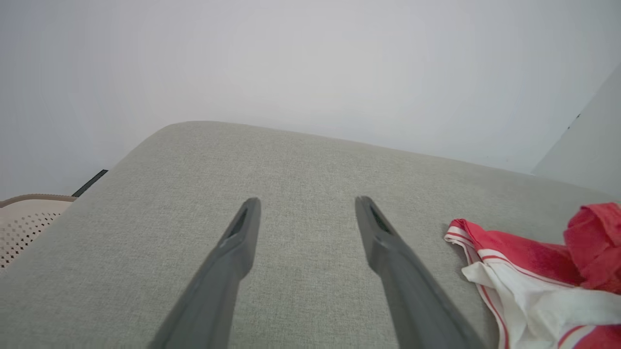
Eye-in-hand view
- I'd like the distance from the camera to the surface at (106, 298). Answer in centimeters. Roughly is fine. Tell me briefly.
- The depth of the surface at (106, 298) is 19 cm.
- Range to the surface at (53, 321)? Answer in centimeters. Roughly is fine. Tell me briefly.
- Along the camera's viewing axis, the surface at (53, 321) is 17 cm out.
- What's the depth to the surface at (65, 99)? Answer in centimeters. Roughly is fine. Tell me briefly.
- From the viewpoint of this photo, the surface at (65, 99) is 56 cm away.
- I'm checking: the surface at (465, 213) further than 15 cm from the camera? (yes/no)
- yes
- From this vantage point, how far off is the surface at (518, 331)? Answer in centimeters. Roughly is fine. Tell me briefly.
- From the lens, the surface at (518, 331) is about 21 cm away.
